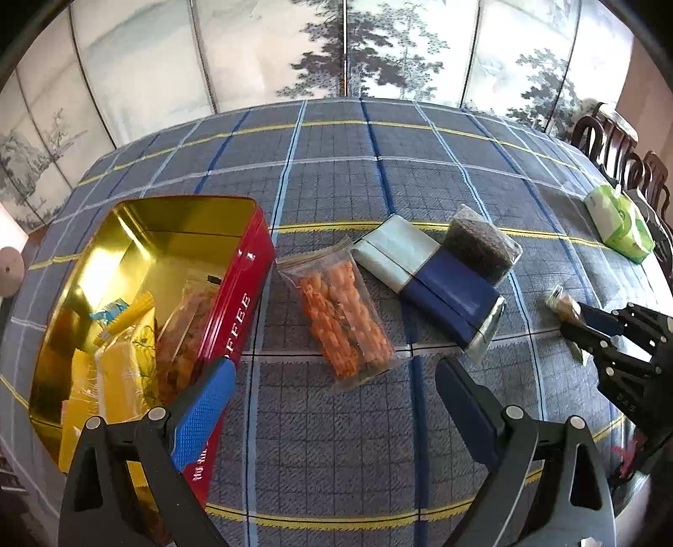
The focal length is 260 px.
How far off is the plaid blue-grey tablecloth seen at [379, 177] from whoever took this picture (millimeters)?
Somewhere near 252 millimeters.
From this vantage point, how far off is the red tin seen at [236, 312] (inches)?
Roughly 5.7 inches.
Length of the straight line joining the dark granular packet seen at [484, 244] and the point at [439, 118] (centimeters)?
Around 33.1 centimeters.
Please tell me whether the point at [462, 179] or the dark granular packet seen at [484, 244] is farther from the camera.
The point at [462, 179] is further.
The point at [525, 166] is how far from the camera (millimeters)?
It's roughly 288 millimeters from the lens.
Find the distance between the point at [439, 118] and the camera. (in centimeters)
Depth: 35.3 centimeters.
